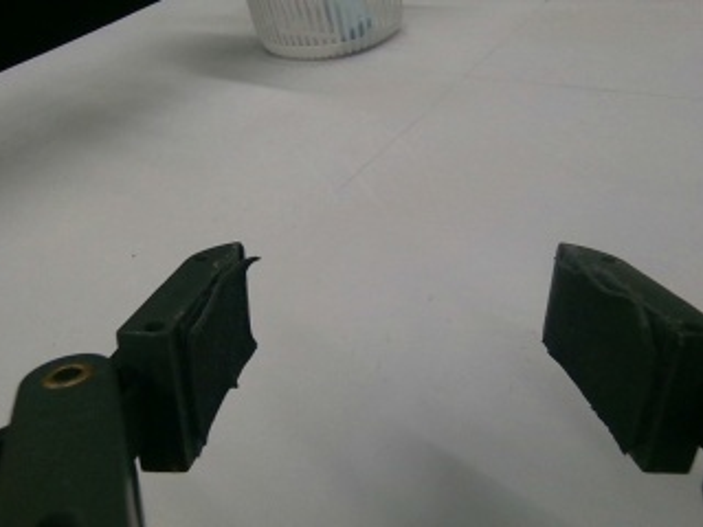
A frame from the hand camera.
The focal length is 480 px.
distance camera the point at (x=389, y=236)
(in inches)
8 inches.

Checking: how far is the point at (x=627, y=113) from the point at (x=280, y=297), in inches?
8 inches.

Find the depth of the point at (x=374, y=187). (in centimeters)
23 centimeters.

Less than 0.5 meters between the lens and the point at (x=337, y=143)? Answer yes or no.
Yes.

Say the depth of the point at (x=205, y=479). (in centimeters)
14 centimeters.

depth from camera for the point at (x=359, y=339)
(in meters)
0.17 meters.

